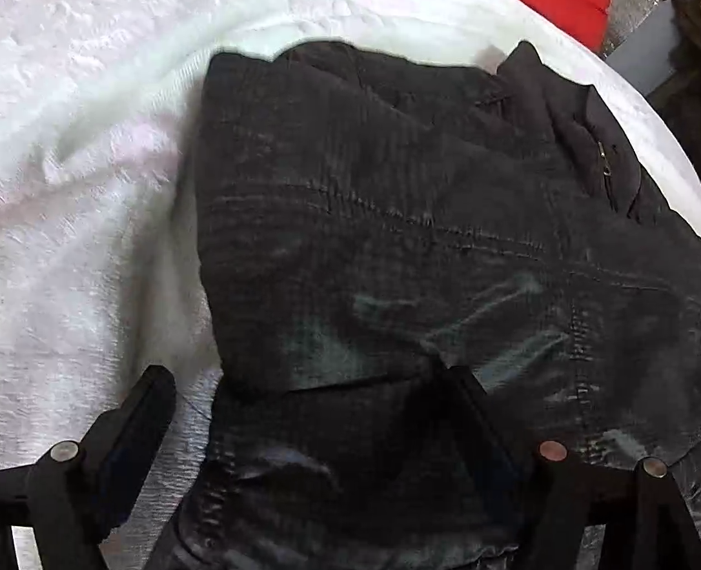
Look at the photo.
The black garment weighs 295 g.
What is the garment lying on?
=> It is lying on a soft, whitish cloth.
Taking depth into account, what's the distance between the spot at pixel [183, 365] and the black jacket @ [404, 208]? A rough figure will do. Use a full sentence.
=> In the real scene, the spot at pixel [183, 365] and the black jacket @ [404, 208] are separated by 90 mm, point to point.
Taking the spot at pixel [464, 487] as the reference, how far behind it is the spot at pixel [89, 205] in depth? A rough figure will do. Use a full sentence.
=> The extra depth of the spot at pixel [89, 205] over the spot at pixel [464, 487] is 21 mm.
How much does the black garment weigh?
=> 295 g
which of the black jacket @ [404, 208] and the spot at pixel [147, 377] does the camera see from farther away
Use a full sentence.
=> Between the spot at pixel [147, 377] and the black jacket @ [404, 208], the one that lies farther from the camera is the black jacket @ [404, 208].
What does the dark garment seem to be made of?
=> It seems to be made of a slightly shiny woven fabric.
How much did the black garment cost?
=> I can't tell its price from the photo.
